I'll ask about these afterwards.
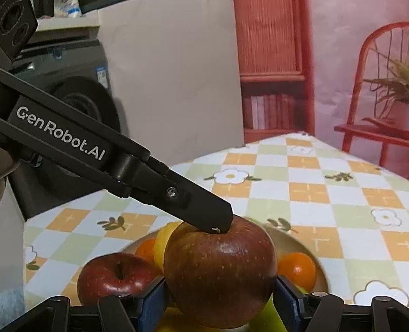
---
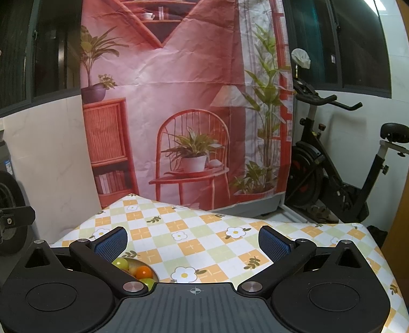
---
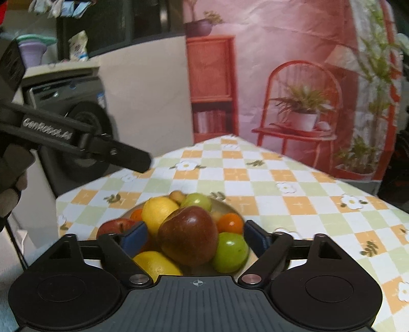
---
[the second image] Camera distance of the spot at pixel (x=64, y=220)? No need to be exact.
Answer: ~112 cm
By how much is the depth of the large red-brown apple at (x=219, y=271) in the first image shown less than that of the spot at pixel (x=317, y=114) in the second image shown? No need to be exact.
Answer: 132 cm
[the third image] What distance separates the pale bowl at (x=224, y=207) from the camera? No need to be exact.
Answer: ~29 cm
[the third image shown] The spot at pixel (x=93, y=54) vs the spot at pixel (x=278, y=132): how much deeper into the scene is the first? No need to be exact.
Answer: ~24 cm
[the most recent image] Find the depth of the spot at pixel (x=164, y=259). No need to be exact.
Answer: ~17 cm
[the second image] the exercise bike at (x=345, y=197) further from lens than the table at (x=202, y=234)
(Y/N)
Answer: Y
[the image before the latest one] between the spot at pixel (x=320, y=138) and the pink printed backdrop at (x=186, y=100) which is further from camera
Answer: the spot at pixel (x=320, y=138)
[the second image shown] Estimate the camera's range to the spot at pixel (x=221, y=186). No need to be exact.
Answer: ~119 cm
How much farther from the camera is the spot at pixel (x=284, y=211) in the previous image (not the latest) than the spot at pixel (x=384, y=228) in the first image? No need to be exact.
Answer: 115 cm
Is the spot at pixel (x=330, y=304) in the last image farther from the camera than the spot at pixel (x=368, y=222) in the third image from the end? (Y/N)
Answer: N
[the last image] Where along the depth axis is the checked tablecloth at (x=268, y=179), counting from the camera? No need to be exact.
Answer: ~39 cm
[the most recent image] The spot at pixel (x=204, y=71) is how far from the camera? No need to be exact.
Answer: ~73 cm
